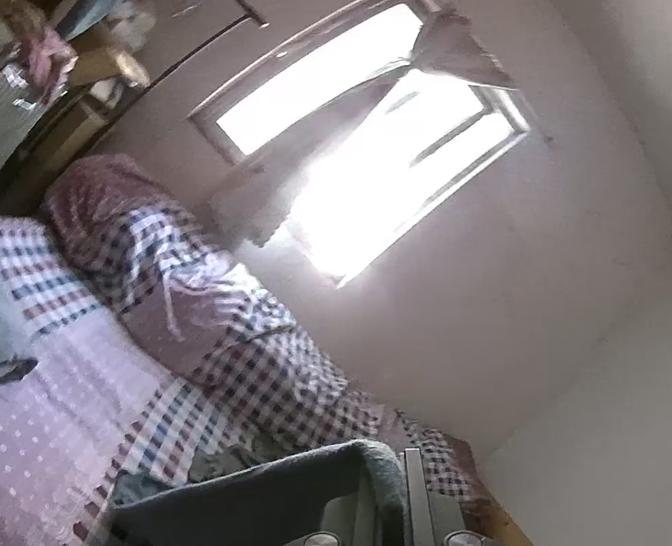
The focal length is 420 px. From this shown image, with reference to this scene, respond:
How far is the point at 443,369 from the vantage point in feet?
5.961

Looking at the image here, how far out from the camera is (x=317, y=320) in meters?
1.712

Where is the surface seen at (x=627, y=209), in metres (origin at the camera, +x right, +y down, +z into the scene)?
(1.587, -0.434, 1.903)

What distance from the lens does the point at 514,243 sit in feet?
5.970

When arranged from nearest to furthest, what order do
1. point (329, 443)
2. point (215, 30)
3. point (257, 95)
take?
point (329, 443), point (215, 30), point (257, 95)

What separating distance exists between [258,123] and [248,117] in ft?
0.173

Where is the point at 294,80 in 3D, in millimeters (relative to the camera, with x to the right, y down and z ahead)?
(-195, -839, 1668)

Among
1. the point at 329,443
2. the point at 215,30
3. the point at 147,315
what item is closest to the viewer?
the point at 147,315

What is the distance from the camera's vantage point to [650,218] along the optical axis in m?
1.937

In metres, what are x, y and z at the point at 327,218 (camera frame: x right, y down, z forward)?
(-0.037, -0.233, 1.783)

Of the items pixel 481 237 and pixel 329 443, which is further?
pixel 481 237

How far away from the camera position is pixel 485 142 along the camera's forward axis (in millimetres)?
1861

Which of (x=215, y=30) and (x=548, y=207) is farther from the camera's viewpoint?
(x=548, y=207)

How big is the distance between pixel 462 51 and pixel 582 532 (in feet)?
6.877

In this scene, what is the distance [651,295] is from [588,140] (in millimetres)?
979

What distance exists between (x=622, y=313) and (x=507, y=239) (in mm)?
924

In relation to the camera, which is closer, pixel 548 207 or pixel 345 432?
pixel 345 432

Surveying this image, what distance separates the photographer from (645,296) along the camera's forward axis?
6.435 feet

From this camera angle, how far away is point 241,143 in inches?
65.64

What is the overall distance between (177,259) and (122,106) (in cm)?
73.3

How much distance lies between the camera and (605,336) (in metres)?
1.963

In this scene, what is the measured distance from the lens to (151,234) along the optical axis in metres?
1.077

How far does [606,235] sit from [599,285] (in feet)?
0.922
